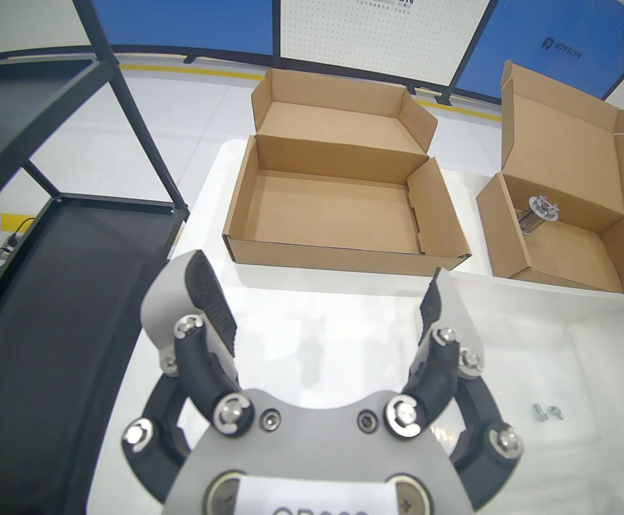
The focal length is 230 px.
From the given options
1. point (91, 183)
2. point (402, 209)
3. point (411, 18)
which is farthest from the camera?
point (411, 18)

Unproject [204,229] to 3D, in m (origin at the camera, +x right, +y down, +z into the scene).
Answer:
(-0.162, -0.047, 0.359)

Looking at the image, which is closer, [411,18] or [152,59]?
[411,18]

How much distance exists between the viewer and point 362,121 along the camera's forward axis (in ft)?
1.609

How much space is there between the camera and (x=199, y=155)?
4.234ft

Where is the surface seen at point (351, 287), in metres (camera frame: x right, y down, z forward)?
(0.062, 0.040, 0.339)

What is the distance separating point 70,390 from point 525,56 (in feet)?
9.756

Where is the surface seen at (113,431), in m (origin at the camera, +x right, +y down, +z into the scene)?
(-0.200, 0.176, 0.220)

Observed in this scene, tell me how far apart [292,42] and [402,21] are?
0.765m

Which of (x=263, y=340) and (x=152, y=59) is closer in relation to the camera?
(x=263, y=340)

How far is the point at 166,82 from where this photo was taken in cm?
162.2

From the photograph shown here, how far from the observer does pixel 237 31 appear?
1.540 m

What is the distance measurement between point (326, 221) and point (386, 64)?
1966 mm

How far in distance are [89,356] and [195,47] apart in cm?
215.8

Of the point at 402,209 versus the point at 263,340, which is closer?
the point at 263,340

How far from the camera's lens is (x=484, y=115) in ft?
6.336

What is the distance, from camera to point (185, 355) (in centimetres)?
7.4

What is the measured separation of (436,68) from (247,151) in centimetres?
213.8

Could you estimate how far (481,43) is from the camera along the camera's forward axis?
60.60 inches

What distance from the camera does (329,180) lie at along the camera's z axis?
1.444 feet

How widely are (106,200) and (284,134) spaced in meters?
0.586

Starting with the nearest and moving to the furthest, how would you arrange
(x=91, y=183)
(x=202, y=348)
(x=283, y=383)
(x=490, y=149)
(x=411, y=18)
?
(x=202, y=348) → (x=283, y=383) → (x=91, y=183) → (x=411, y=18) → (x=490, y=149)

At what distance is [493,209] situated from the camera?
1.339ft
